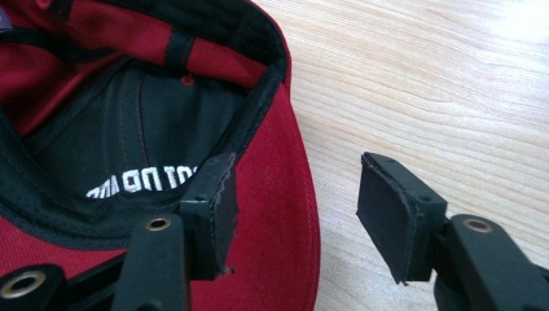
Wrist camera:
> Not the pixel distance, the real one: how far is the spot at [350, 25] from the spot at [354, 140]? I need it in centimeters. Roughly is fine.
11 centimeters.
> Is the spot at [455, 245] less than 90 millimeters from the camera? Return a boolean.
True
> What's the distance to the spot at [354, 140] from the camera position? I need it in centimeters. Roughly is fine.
17 centimeters.
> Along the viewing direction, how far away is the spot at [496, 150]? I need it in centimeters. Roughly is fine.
16 centimeters.
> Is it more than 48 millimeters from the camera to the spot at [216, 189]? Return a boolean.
True
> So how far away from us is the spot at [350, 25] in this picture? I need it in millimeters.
228 millimeters.
